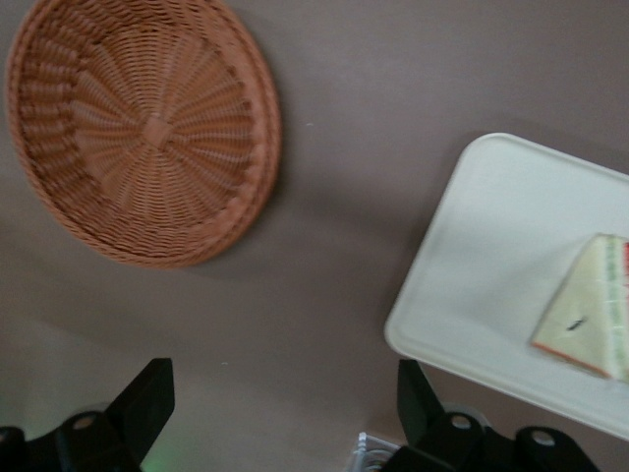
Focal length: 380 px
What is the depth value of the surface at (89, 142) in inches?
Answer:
17.2 inches
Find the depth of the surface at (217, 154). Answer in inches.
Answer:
16.4 inches
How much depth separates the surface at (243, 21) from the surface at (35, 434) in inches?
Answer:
8.8 inches
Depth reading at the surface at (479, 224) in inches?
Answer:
15.8 inches
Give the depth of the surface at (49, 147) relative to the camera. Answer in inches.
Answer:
16.7 inches
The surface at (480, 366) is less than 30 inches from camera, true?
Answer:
Yes
